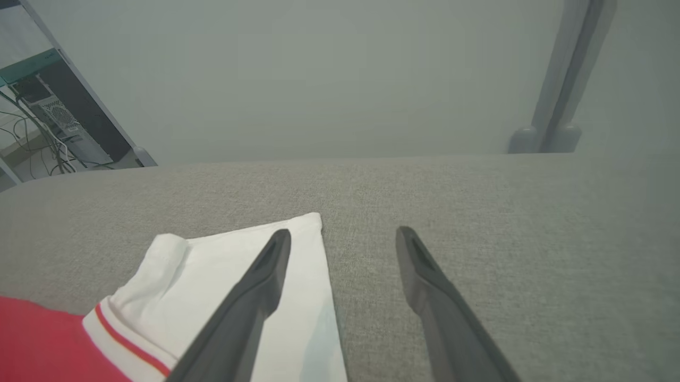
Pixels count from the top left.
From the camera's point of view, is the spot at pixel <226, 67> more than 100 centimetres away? no
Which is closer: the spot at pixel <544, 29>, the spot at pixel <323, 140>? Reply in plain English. The closer one is the spot at pixel <544, 29>.
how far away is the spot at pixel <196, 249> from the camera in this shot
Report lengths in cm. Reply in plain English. Its depth is about 20.1 centimetres.
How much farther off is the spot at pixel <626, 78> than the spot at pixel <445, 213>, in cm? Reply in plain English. Depth difference is 15.6 centimetres.
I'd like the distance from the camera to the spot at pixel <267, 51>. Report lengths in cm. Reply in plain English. Estimated at 45.5 centimetres.
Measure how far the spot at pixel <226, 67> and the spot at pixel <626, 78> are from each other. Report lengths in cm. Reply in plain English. It's about 64.4 centimetres.
